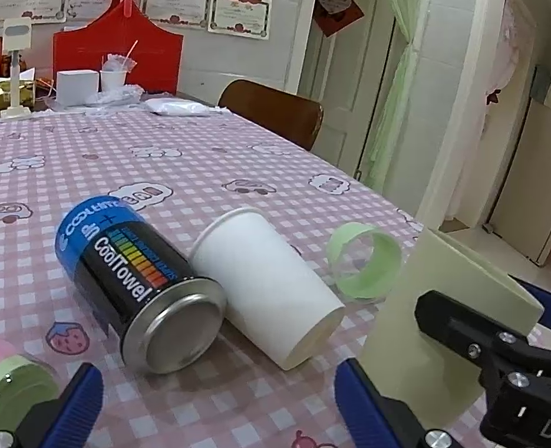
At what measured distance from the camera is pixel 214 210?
39.1 cm

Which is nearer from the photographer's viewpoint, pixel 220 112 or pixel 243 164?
pixel 243 164

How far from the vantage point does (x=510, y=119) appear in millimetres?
2614

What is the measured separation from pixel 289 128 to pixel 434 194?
1.563 m

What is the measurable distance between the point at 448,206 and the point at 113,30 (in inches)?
89.86

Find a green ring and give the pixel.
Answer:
(365, 260)

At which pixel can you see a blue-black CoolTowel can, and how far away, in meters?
[138, 283], 0.162 meters

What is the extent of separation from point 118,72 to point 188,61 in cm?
54.2

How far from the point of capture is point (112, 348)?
193mm

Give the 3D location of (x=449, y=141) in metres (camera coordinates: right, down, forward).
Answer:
(1.079, -0.528, 2.025)

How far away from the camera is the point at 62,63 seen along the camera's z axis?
89.7 centimetres

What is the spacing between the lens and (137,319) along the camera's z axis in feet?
0.498

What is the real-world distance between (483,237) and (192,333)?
345.4cm

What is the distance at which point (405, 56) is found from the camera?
6.543ft

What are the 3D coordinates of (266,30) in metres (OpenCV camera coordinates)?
(-0.010, -0.848, 1.433)

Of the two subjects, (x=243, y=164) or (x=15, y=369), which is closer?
(x=15, y=369)

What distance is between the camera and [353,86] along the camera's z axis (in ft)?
7.457

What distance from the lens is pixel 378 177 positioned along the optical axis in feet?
7.766

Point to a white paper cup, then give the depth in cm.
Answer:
[267,289], 20.1 cm

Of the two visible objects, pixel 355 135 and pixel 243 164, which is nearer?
pixel 243 164
